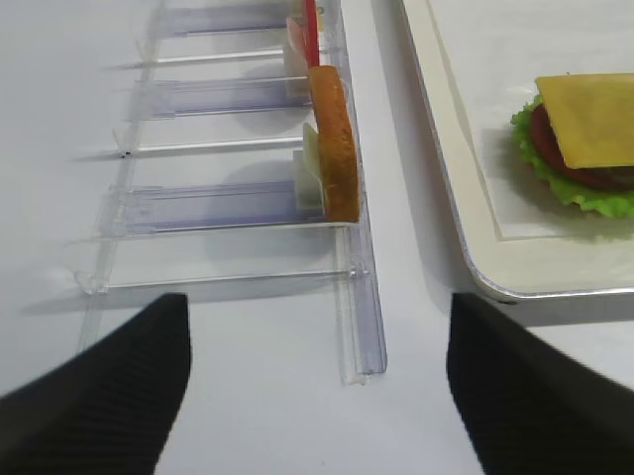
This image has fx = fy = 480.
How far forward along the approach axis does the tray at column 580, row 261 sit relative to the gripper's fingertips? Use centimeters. roughly 17.0cm
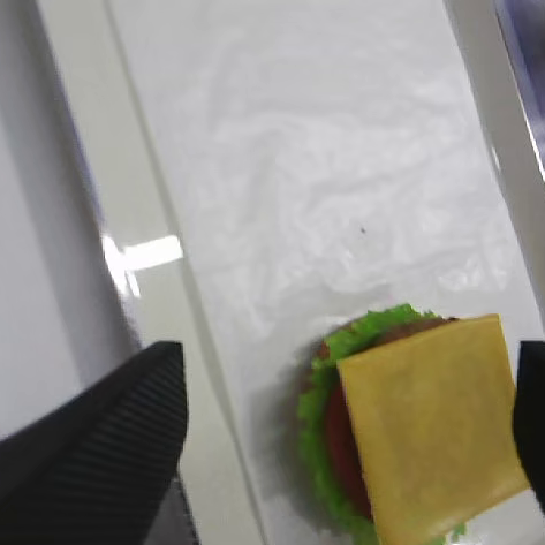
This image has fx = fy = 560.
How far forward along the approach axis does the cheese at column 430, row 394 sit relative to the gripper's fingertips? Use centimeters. roughly 10.9cm
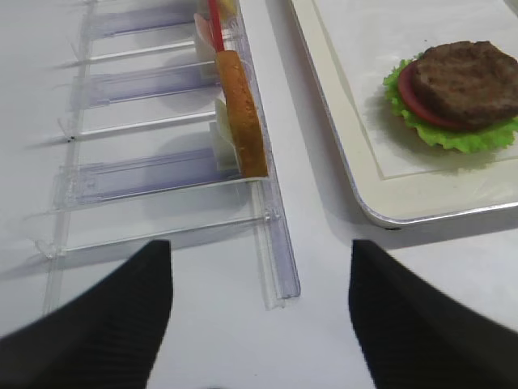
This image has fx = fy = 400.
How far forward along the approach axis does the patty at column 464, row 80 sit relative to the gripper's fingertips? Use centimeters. roughly 22.5cm
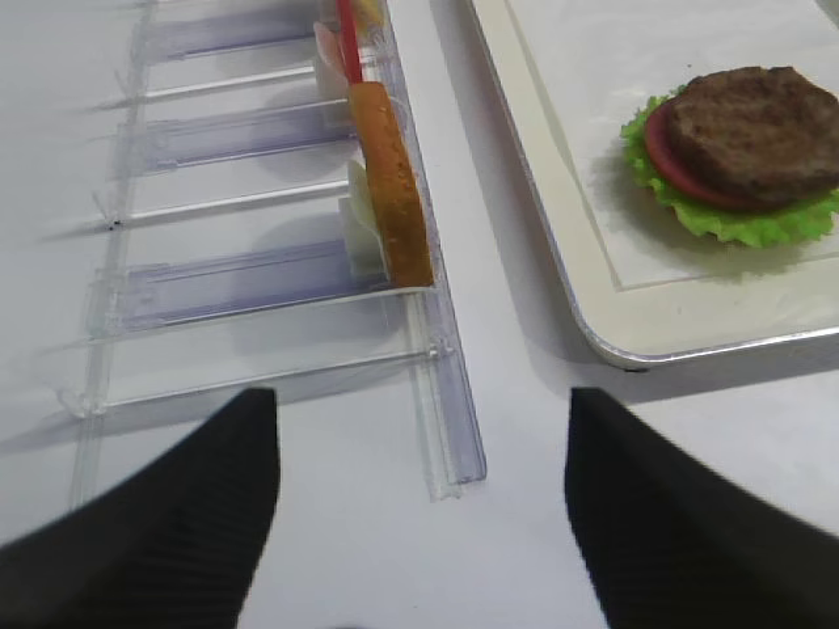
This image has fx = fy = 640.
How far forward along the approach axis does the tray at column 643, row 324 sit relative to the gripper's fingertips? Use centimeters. roughly 17.8cm
